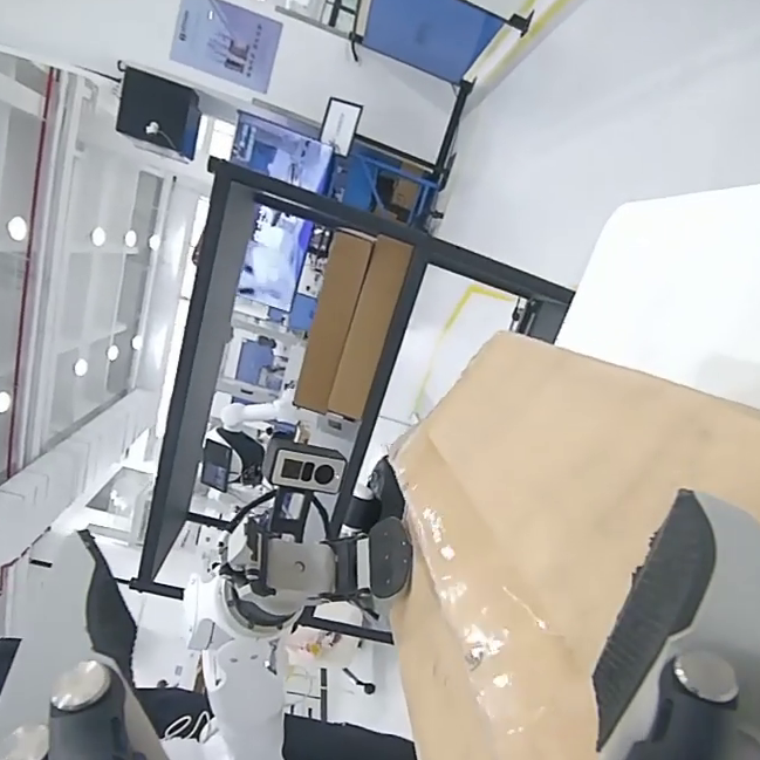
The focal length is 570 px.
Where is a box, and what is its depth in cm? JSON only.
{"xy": [348, 251], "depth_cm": 92.5}
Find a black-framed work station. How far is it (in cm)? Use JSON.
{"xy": [238, 190], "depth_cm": 90.6}
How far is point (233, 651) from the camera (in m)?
0.54
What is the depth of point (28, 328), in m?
4.69
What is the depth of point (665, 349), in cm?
48.3
